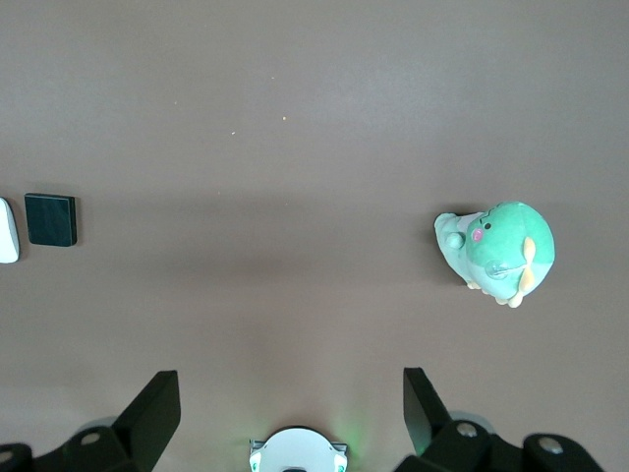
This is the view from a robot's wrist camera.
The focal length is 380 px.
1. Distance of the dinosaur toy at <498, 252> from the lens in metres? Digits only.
0.456
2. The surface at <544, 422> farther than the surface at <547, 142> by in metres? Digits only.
0.128
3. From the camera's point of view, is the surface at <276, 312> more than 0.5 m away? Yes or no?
Yes.
